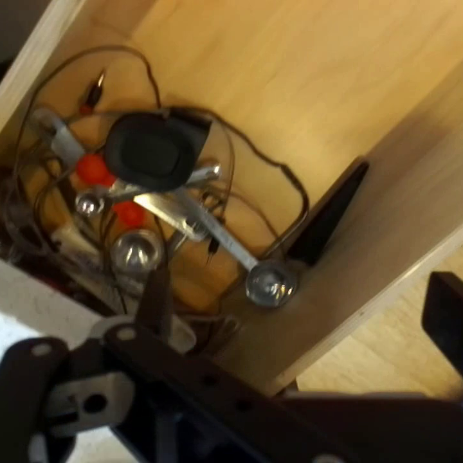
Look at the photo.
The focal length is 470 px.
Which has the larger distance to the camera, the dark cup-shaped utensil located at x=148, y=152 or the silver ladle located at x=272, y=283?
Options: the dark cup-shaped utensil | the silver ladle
the silver ladle
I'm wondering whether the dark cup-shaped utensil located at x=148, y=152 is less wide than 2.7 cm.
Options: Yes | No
No
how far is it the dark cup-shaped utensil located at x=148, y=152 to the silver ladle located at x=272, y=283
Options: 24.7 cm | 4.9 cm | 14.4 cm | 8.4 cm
14.4 cm
